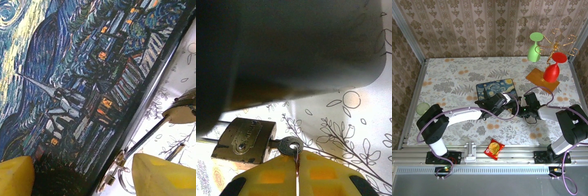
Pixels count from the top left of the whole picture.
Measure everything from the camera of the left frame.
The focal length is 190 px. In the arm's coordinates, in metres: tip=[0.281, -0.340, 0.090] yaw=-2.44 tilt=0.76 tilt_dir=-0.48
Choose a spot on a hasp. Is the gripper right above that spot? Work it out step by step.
Hasp: pixel (116, 166)
Going straight down, the gripper lands at: (82, 164)
Gap right in the image: about 0.016 m
Gap up in the image: about -0.002 m
Image right, in the arm's axes = (cos(yaw), sin(yaw)) = (cos(-2.44), sin(-2.44)) = (-0.764, -0.645)
Image up, in the arm's axes = (-sin(yaw), cos(yaw)) = (0.645, -0.764)
Move = gap right * image right + gap up * image up = 0.016 * (-0.764, -0.645) + (-0.002) * (0.645, -0.764) = (-0.014, -0.009) m
Target = tip + move = (0.281, -0.340) + (-0.014, -0.009) = (0.267, -0.349) m
Length of the move = sqrt((-0.014)^2 + (-0.009)^2) = 0.017 m
Lined up (within 0.02 m)? 0.017 < 0.02, so yes
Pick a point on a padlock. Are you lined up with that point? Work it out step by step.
Padlock: pixel (186, 112)
Going straight down, the gripper lands at: (82, 164)
Gap right in the image: about 0.055 m
Gap up in the image: about 0.027 m
Image right, in the arm's axes = (cos(yaw), sin(yaw)) = (cos(-2.44), sin(-2.44)) = (-0.764, -0.645)
Image up, in the arm's axes = (-sin(yaw), cos(yaw)) = (0.645, -0.764)
Move = gap right * image right + gap up * image up = 0.055 * (-0.764, -0.645) + 0.027 * (0.645, -0.764) = (-0.025, -0.056) m
Target = tip + move = (0.281, -0.340) + (-0.025, -0.056) = (0.256, -0.396) m
Length of the move = sqrt((-0.025)^2 + (-0.056)^2) = 0.061 m
Lined up (within 0.02 m)? 0.061 >= 0.02, so no
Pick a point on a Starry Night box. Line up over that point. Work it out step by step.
Starry Night box: pixel (43, 65)
Going straight down, the gripper lands at: (82, 164)
Gap right in the image: about -0.018 m
Gap up in the image: about 0.051 m
Image right, in the arm's axes = (cos(yaw), sin(yaw)) = (cos(-2.44), sin(-2.44)) = (-0.764, -0.645)
Image up, in the arm's axes = (-sin(yaw), cos(yaw)) = (0.645, -0.764)
Move = gap right * image right + gap up * image up = -0.018 * (-0.764, -0.645) + 0.051 * (0.645, -0.764) = (0.047, -0.027) m
Target = tip + move = (0.281, -0.340) + (0.047, -0.027) = (0.328, -0.367) m
Length of the move = sqrt(0.047^2 + (-0.027)^2) = 0.054 m
Lined up before moving (within 0.02 m)? 0.054 >= 0.02, so no
